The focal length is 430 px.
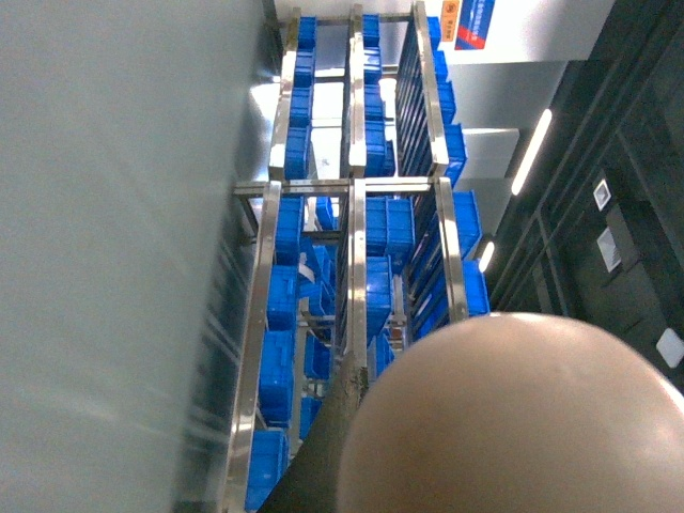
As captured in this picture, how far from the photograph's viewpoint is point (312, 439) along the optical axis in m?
0.094

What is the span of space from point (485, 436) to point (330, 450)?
0.108 ft

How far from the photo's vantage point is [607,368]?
0.239 feet

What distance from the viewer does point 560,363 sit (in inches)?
2.92

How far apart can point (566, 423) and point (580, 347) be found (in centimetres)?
1.5

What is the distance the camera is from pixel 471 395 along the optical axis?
74mm

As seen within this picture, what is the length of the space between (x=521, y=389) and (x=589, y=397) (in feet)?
0.035

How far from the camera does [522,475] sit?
0.210 feet

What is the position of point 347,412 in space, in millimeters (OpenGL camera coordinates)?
(-1, -31, -91)

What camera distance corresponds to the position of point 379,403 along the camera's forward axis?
83 millimetres

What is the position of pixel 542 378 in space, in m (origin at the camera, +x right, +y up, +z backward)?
(0.033, -0.019, -0.073)

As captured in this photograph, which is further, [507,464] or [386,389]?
[386,389]

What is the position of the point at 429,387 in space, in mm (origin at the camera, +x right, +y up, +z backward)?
(14, -22, -78)

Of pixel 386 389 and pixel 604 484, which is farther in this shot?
pixel 386 389

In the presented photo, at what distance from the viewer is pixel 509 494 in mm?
63

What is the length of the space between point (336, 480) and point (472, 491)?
1.07 inches

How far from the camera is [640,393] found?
70 mm

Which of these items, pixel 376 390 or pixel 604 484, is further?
pixel 376 390

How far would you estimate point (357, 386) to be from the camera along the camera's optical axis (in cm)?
10.2

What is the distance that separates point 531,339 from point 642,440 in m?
0.022
